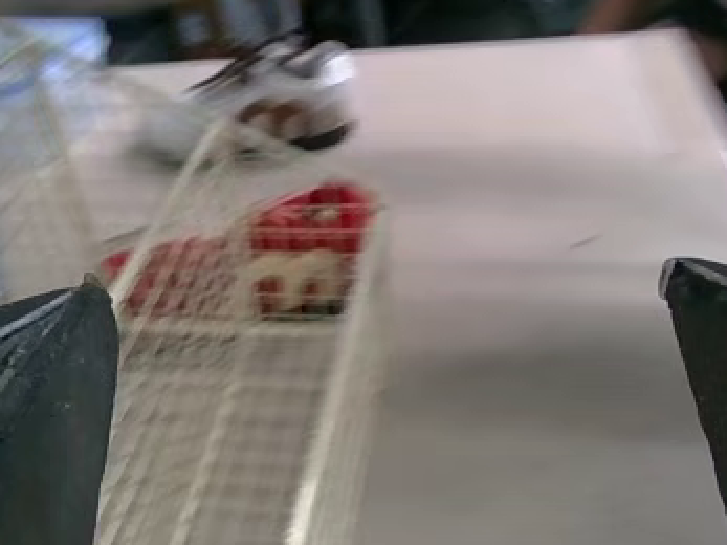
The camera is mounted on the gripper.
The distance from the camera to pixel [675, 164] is 54 cm.
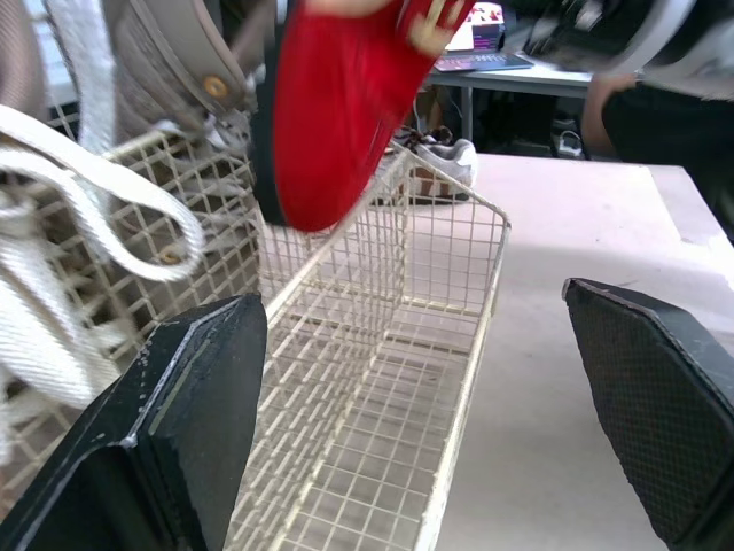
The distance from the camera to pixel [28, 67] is 12 cm.
